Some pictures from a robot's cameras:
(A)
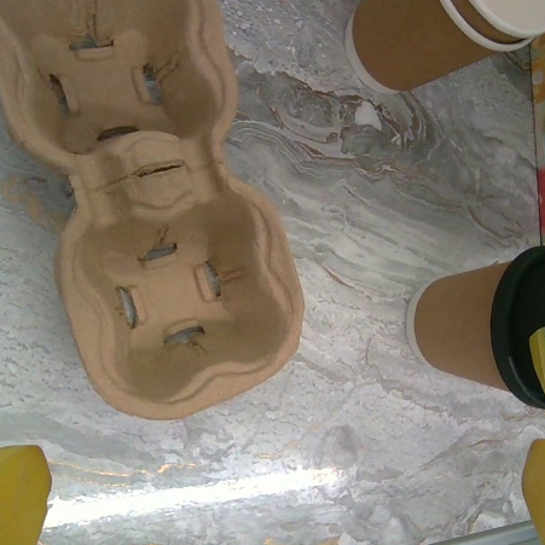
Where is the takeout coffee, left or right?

Right.

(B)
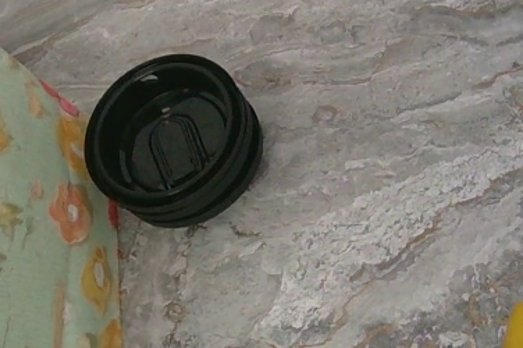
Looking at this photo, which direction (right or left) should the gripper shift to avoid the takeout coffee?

Right.

